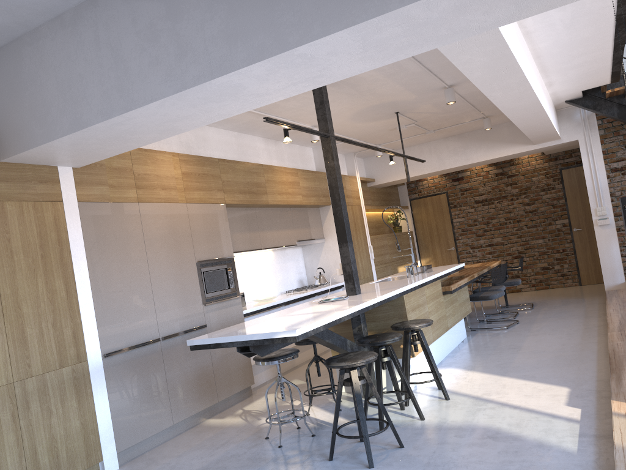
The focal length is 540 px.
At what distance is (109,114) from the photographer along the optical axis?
10.0 ft

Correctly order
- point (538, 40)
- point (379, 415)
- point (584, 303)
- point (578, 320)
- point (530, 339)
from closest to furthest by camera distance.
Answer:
point (379, 415) → point (538, 40) → point (530, 339) → point (578, 320) → point (584, 303)

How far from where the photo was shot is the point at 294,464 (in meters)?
3.49

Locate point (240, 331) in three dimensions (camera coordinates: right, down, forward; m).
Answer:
(-0.46, 0.56, 3.46)

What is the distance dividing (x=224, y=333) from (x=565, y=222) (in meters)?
8.15

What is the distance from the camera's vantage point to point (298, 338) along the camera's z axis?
310 centimetres

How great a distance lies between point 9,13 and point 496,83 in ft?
11.3

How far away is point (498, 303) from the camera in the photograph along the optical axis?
28.2 feet

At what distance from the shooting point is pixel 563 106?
7933 mm

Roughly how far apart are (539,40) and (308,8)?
3242 millimetres

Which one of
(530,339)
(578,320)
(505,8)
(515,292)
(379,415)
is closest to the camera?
(505,8)

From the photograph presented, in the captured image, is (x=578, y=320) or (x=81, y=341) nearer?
(x=81, y=341)

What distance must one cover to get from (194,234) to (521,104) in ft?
11.1

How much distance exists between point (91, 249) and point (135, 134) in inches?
43.3

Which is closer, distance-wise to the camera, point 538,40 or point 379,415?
point 379,415

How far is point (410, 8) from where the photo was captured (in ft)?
7.41

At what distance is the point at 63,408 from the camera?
367 cm

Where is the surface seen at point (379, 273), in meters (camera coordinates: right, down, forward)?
(1.12, 0.50, 9.06)

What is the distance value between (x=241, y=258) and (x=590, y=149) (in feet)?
17.5

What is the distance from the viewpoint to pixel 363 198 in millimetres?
9350

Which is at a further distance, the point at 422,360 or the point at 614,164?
the point at 614,164

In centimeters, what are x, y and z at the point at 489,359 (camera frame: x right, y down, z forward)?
(176, 116, 541)

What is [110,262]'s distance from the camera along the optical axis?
13.8 ft
